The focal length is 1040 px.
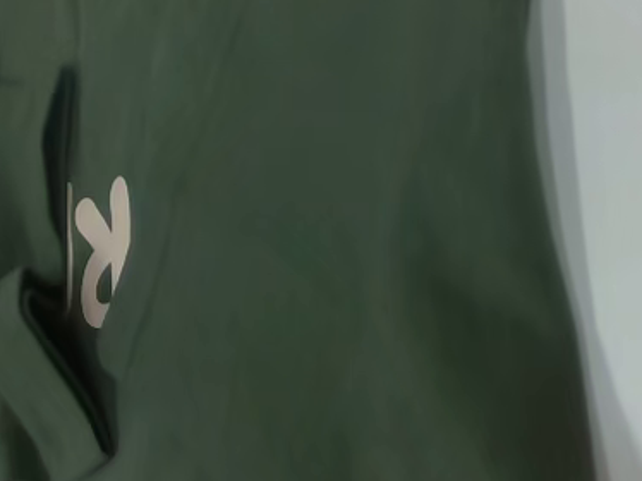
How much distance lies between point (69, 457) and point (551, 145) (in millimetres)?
203

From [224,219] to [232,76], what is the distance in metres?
0.044

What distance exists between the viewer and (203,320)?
1.043ft

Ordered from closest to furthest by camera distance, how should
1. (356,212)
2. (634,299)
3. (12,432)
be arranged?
1. (634,299)
2. (356,212)
3. (12,432)

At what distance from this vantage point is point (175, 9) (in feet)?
1.150

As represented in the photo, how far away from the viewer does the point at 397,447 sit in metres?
0.260

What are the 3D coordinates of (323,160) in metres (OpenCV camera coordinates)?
(0.001, -0.022, 0.290)

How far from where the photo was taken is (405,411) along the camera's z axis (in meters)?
0.260

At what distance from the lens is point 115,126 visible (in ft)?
1.220

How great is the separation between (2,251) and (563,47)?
0.240 m

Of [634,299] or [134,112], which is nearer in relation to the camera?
[634,299]

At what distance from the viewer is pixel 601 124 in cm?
25.2

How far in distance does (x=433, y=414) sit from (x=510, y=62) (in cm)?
8.7

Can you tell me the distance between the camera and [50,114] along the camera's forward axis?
40.2 centimetres

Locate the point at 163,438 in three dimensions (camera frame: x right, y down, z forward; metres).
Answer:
(-0.050, 0.063, 0.325)

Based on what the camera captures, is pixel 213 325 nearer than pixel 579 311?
No

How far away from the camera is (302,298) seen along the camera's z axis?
28.9 centimetres

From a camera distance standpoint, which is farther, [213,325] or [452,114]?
[213,325]

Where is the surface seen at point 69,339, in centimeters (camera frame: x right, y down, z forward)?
(-9.3, 3.6, 37.8)

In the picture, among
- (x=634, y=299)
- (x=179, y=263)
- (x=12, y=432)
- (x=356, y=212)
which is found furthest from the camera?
(x=12, y=432)

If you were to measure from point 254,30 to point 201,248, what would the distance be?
68 mm

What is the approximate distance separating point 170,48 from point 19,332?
114 millimetres

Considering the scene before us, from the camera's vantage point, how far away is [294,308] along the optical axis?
0.291 metres
